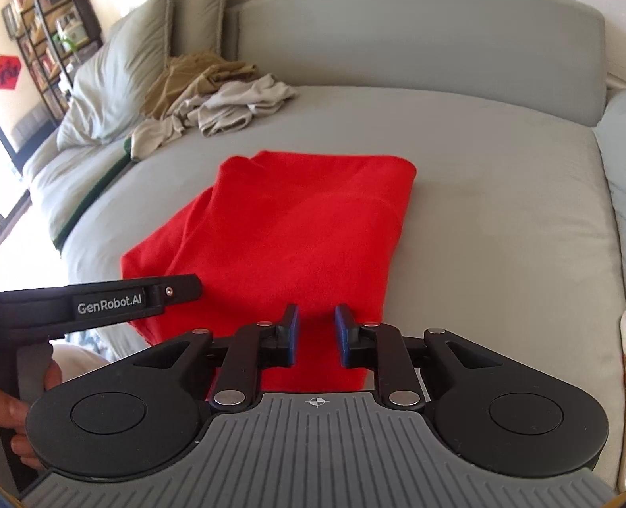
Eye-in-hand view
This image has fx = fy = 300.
> Please report how much more distance separates the camera from pixel (391, 61) than from pixel (376, 328). (in mm) Number only.
365
> Compare the depth of pixel (475, 85) and pixel (112, 243); which is closer to the camera?
pixel (112, 243)
> Depth order question: does pixel (431, 102) come after pixel (211, 19) going away from the camera?
no
> Please report the distance between the lens and pixel (435, 274). (in mm) Number only.
211
